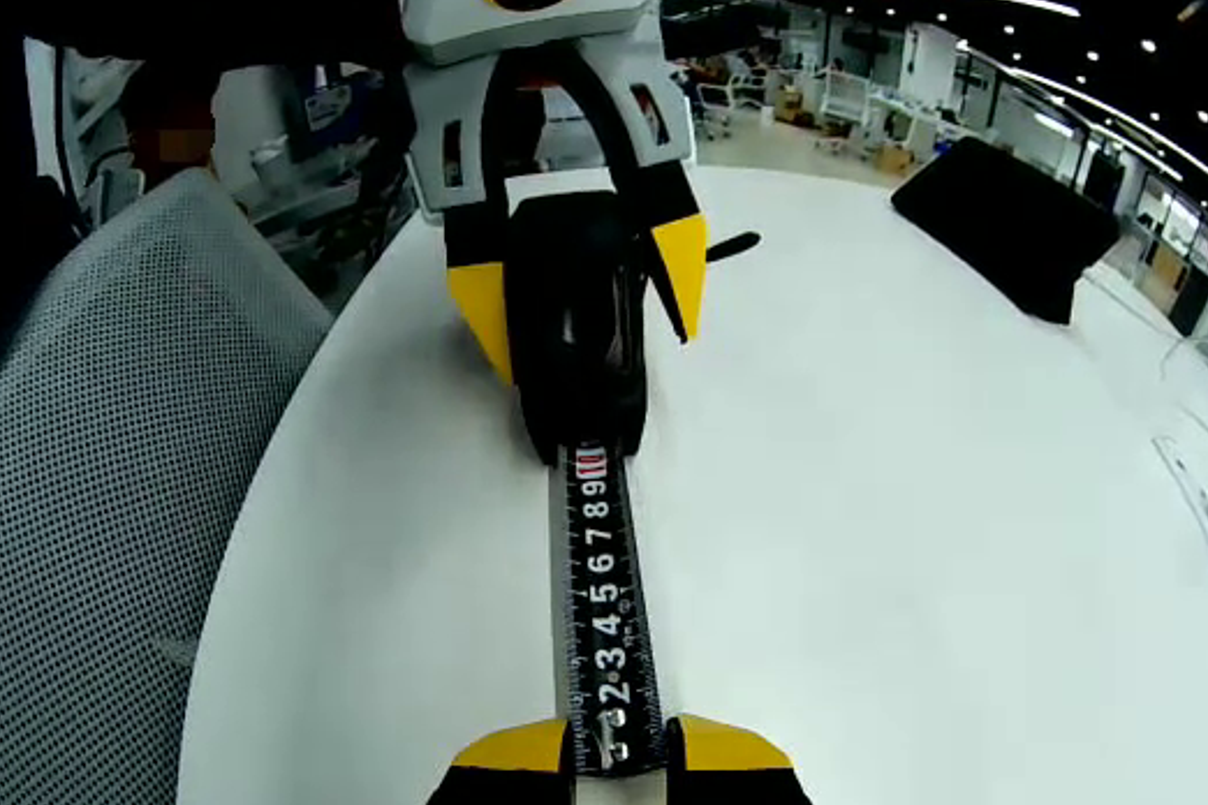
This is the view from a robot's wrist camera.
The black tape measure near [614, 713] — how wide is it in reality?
0.023 metres
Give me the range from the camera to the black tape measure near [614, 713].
0.115 metres
